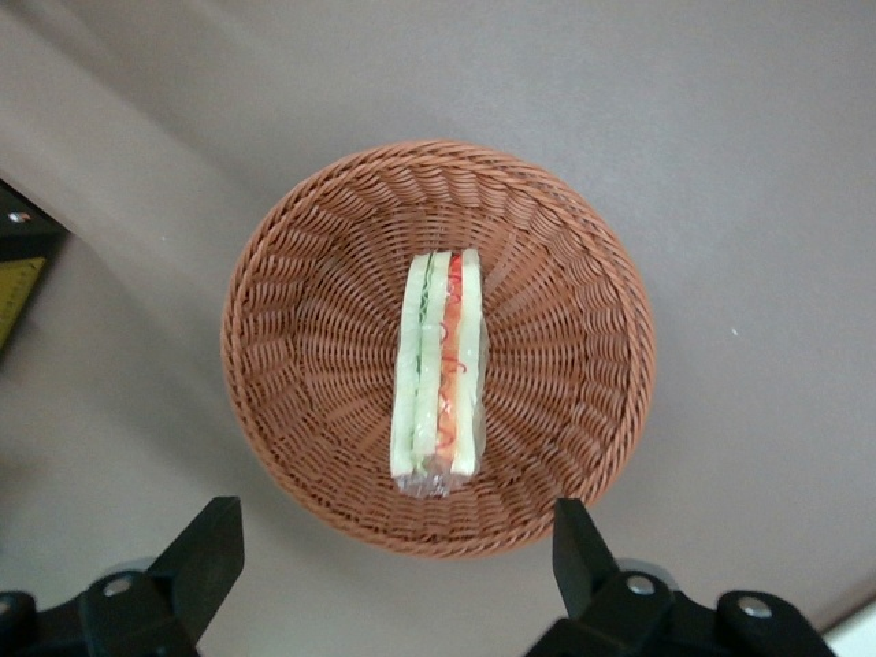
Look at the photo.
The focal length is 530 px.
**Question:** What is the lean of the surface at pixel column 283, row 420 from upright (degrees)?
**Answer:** 31

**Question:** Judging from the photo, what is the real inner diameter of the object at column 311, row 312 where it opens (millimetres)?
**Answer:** 273

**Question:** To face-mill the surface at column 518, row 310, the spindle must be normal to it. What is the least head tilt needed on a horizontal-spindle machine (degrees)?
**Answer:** 80

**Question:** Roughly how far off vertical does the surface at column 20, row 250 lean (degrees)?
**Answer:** 0

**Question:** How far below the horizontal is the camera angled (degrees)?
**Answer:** 74

